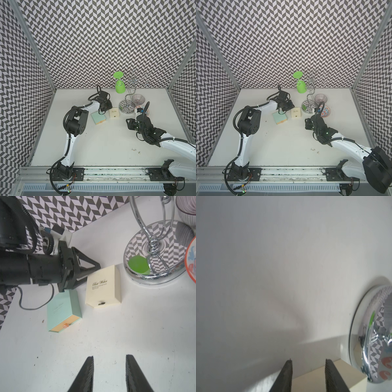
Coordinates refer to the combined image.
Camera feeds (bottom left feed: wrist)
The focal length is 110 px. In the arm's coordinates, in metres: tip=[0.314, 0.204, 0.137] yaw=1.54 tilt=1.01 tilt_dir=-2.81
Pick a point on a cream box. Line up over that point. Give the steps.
Cream box: at (103, 287)
Where the gripper would land: (134, 356)
Gap right in the picture ≈ -0.049 m
Gap up in the picture ≈ 0.133 m
Picture right, in the arm's axes = (cos(yaw), sin(yaw)) = (cos(1.54), sin(1.54)) = (0.031, 1.000)
Picture up, in the arm's axes = (-sin(yaw), cos(yaw)) = (-1.000, 0.031)
Move = gap right × picture right + gap up × picture up = -0.049 × (0.031, 1.000) + 0.133 × (-1.000, 0.031) = (-0.135, -0.045) m
New position = tip + move = (0.314, 0.204) + (-0.135, -0.045) = (0.179, 0.159) m
Distance to move = √((-0.135)² + (-0.045)²) = 0.142 m
Lined up already (within 0.02 m)? 0.142 ≥ 0.02, so no
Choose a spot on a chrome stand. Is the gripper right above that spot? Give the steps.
Chrome stand: at (165, 268)
Where the gripper would land: (134, 356)
Gap right in the picture ≈ 0.078 m
Gap up in the picture ≈ 0.137 m
Picture right, in the arm's axes = (cos(yaw), sin(yaw)) = (cos(1.54), sin(1.54)) = (0.031, 1.000)
Picture up, in the arm's axes = (-sin(yaw), cos(yaw)) = (-1.000, 0.031)
Move = gap right × picture right + gap up × picture up = 0.078 × (0.031, 1.000) + 0.137 × (-1.000, 0.031) = (-0.135, 0.082) m
New position = tip + move = (0.314, 0.204) + (-0.135, 0.082) = (0.179, 0.286) m
Distance to move = √((-0.135)² + 0.082²) = 0.158 m
Lined up (within 0.02 m)? 0.158 ≥ 0.02, so no
